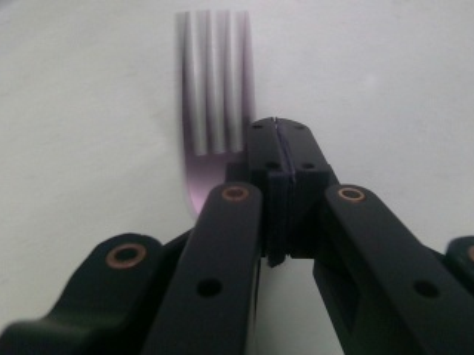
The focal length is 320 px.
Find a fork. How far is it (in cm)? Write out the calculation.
Position in the image: (215, 33)
Opposite edges: (183, 113), (254, 110)
Apparent span = √((254 − 183)² + (113 − 110)²) = 71 px
True span ≈ 2.3 cm
Depth = focal length × true span ÷ apparent span = 320 × 2.3 ÷ 71 = 10.4 cm
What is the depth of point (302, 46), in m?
0.114
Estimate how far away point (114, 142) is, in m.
0.099
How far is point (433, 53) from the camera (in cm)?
12.5
